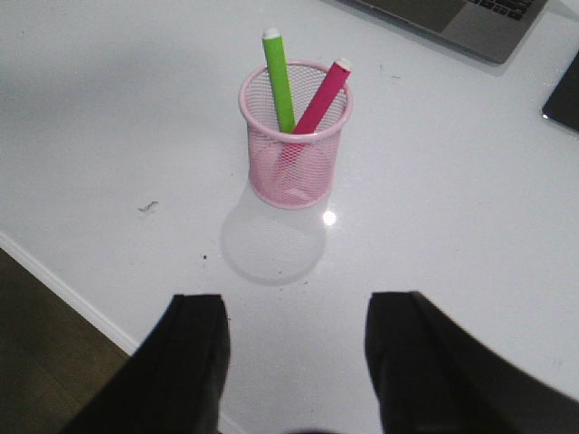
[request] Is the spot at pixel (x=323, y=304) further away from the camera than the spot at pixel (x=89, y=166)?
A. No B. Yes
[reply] A
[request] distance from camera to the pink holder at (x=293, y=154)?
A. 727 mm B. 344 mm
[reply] B
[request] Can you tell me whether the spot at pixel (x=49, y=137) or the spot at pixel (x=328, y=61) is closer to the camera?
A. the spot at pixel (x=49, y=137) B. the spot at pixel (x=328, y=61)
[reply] A
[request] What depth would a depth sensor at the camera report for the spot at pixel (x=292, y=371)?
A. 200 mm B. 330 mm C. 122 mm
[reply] B
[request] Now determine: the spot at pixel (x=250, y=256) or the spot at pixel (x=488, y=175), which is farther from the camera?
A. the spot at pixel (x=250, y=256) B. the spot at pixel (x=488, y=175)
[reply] B
